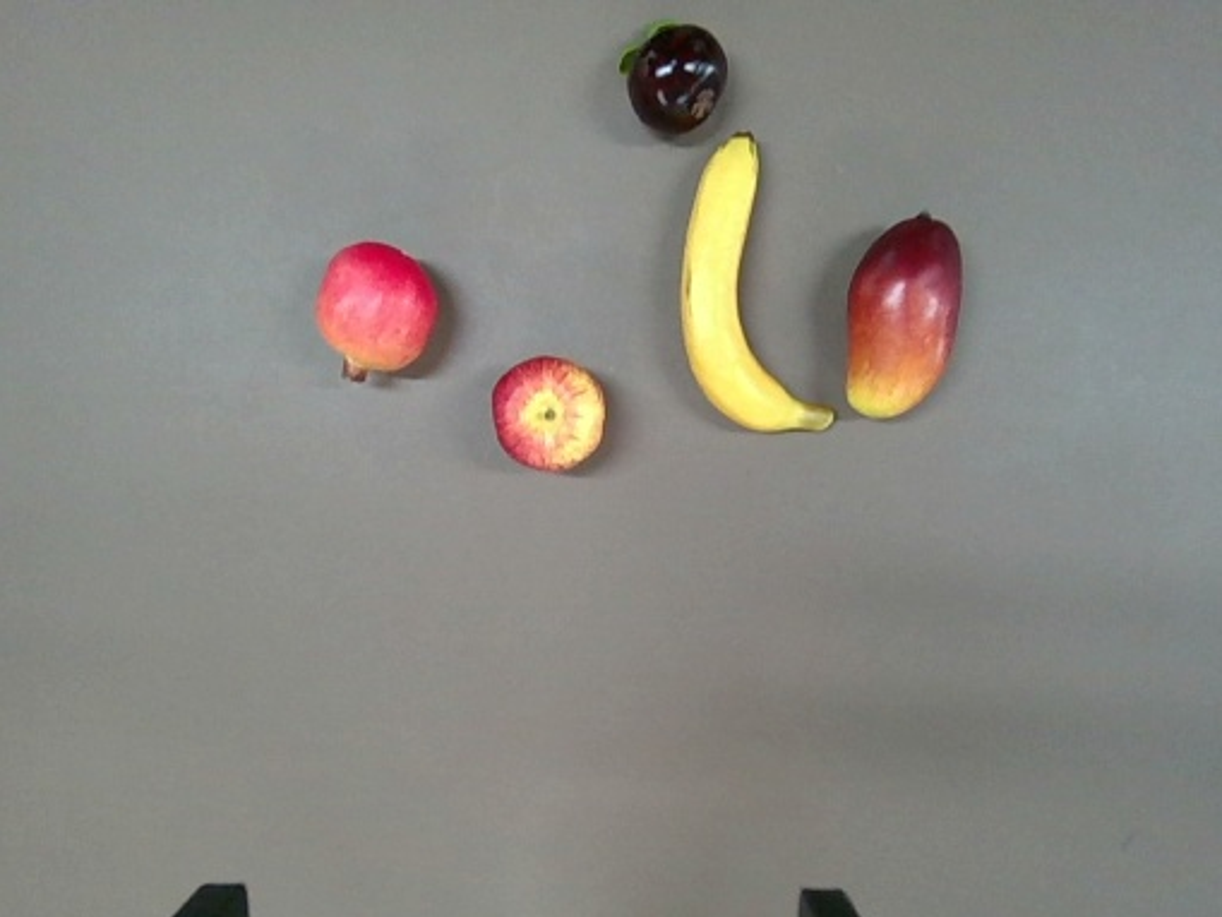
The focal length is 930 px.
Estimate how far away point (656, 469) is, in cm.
64.4
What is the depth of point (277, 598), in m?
0.682
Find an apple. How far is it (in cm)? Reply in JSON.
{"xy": [550, 402], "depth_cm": 58.1}
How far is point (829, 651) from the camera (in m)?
0.654
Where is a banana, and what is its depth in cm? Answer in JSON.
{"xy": [743, 390], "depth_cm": 59.2}
